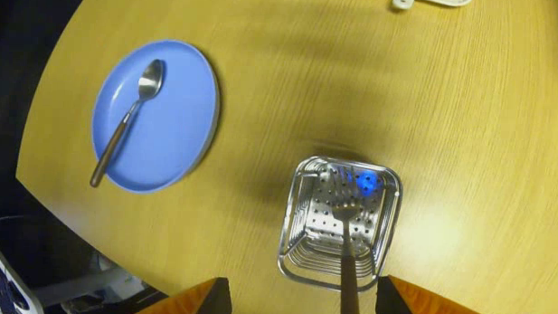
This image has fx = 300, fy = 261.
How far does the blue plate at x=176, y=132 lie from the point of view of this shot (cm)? 34.0
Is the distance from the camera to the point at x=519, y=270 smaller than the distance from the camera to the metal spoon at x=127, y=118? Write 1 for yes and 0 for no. 1
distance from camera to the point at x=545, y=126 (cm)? 22.4
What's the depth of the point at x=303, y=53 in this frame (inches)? 12.3
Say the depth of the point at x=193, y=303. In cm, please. 11.3
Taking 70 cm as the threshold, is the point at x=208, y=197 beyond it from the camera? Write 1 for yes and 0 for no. 0
